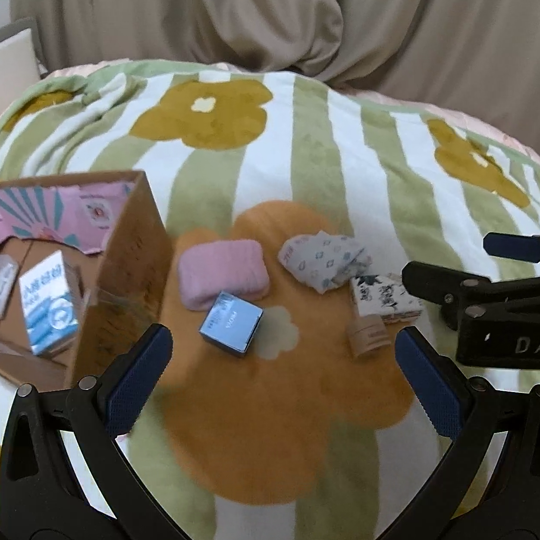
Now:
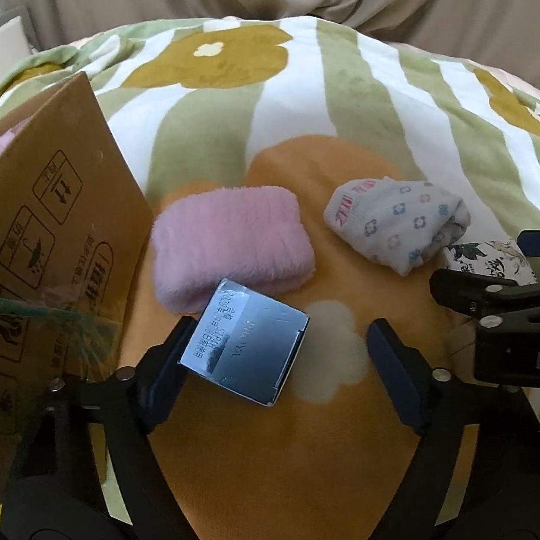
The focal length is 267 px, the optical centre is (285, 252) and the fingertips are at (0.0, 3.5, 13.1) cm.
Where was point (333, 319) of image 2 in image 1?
[279, 315]
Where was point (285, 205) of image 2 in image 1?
[254, 252]
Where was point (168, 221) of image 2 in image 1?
[189, 259]
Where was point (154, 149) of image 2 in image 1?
[169, 203]
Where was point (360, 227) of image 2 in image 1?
[296, 265]
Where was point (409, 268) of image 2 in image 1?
[324, 289]
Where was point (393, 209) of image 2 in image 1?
[315, 255]
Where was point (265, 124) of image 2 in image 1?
[245, 190]
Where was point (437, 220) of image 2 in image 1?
[342, 262]
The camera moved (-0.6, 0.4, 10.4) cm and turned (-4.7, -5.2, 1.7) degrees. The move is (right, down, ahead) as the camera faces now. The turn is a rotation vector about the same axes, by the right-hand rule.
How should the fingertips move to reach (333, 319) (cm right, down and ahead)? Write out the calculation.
In image 1: (279, 315)
Lens distortion: too large to triangulate
Depth by eye ≈ 12.0 cm
Right of the camera ≈ 2.3 cm
Down from the camera ≈ 3.1 cm
Offset = (right, down, depth) - fingertips = (2.3, 3.1, 12.0) - (0.0, 3.5, 13.1) = (2.3, -0.4, -1.1) cm
Is that point where the fingertips would close? maybe
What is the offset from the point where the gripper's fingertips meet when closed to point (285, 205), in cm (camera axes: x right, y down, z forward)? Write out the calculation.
In image 1: (254, 252)
Lens distortion: small
With the camera's turn undone = (254, 252) rotated by (4.7, 5.2, -1.7) degrees = (278, 231)
Parallax in y = 231 - 205 = 26 px
Pixels from centre = 231 - 252 = -21 px
Depth = (focal length · move down - pixels from centre · move ahead) / parallax = (267 · 0.4 - (-21) · 10.4) / 26 = (106.8 - (-218.4)) / 26 = 325.2 / 26 = 12.5 cm
Right of the camera = (x - centre x) · depth / focal length = (285 - 285) · 12.5 / 267 = 0.0 cm
Down from the camera = (y - centre y) · depth / focal length = (205 - 252) · 12.5 / 267 = -2.2 cm
Offset = (right, down, depth) - fingertips = (0.0, -2.2, 12.5) - (0.0, 3.5, 13.1) = (0.0, -5.7, -0.6) cm
Is that point where the fingertips would close? no
